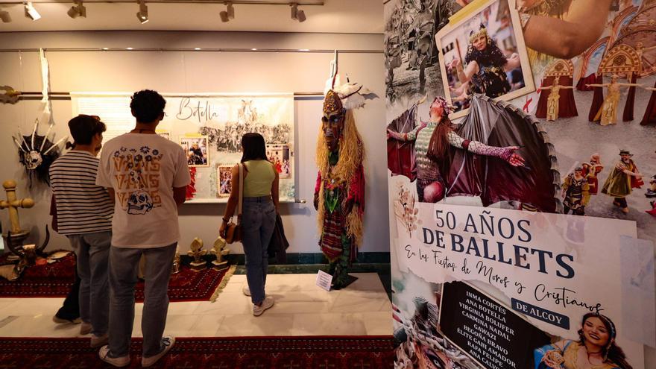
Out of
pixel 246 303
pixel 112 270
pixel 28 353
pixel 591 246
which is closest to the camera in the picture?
pixel 591 246

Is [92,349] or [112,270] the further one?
[92,349]

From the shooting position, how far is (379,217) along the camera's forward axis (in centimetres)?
373

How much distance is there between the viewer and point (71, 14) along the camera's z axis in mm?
2859

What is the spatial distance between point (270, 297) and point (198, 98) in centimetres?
236

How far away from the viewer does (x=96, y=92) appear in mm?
3512

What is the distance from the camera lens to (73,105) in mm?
3527

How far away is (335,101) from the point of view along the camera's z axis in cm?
270

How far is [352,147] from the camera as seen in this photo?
2.77 metres

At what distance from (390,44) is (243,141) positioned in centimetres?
169

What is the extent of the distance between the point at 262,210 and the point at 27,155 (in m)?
3.18

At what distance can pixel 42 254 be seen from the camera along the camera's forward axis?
3510 mm

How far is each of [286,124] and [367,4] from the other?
4.86 feet

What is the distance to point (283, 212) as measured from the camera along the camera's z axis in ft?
12.3

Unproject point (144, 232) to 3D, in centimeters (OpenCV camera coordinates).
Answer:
(-96, 25, 162)

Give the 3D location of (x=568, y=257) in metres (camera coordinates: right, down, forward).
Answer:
(0.42, 0.13, 0.55)

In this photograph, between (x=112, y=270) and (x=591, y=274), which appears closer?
(x=591, y=274)

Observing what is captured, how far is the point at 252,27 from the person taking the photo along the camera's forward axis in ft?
11.4

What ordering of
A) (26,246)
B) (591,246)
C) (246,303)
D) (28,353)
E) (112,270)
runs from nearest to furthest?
(591,246) < (112,270) < (28,353) < (246,303) < (26,246)

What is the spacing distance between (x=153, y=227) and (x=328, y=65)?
2.72 meters

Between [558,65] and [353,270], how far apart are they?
10.9 ft

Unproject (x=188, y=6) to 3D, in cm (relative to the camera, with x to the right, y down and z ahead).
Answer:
(-135, -173, 303)
